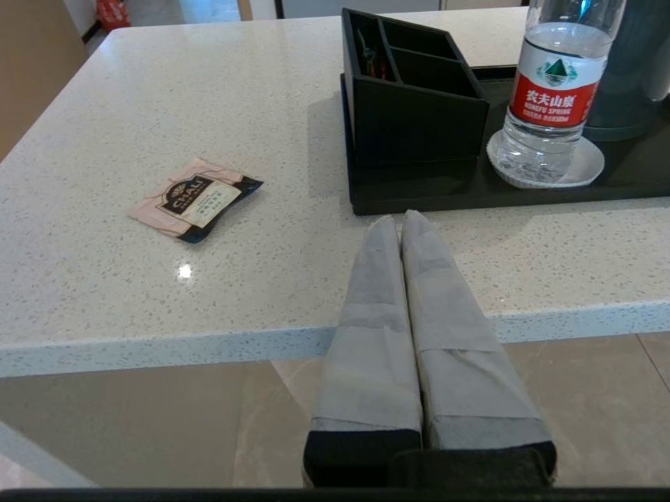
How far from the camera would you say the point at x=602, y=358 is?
120.9 centimeters

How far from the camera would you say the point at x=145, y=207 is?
41.1 centimeters

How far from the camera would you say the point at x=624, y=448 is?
104.6 centimeters

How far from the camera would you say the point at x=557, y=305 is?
31.0 centimeters

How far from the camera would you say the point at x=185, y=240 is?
37.8 centimeters

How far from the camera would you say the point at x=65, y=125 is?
53.3 centimeters

